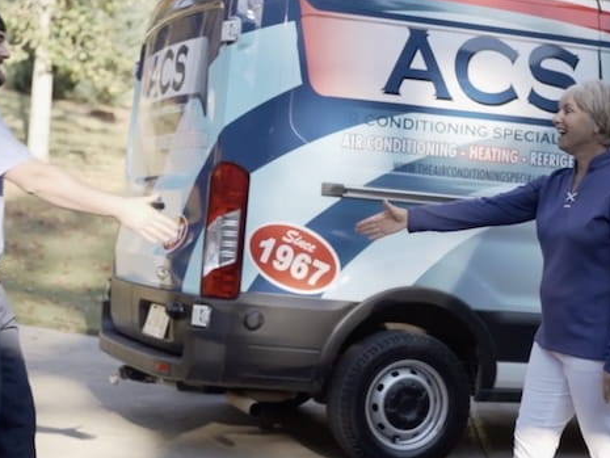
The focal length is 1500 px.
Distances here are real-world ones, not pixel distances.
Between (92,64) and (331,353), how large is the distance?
16.6 meters

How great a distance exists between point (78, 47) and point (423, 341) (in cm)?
1657

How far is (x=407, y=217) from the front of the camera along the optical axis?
18.3 feet

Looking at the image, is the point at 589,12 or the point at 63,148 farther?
the point at 63,148

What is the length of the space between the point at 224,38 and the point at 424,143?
42.3 inches

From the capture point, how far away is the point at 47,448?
7.49 meters

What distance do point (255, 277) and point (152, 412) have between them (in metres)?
2.12

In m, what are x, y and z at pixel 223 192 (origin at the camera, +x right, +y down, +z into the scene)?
(-0.37, -0.17, 6.82)

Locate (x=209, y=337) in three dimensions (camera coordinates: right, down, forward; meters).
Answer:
(-0.44, 0.50, 6.83)

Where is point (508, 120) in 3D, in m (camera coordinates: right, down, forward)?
(0.99, -0.53, 7.36)

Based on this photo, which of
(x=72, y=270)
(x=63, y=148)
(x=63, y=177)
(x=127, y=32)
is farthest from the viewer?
(x=127, y=32)

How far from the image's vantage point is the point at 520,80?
7400 millimetres

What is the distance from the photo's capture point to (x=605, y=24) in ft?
25.1

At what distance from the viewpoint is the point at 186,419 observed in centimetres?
853

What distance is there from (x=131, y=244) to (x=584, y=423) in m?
3.24

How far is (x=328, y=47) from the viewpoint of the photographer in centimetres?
701

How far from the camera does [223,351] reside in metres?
6.81

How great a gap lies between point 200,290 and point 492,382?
5.16 feet

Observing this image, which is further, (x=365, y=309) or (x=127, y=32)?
(x=127, y=32)

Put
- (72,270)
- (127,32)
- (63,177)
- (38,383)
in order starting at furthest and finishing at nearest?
(127,32), (72,270), (38,383), (63,177)

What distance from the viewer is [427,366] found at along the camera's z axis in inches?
286

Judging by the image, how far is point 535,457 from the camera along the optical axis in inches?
201

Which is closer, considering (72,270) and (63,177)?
(63,177)
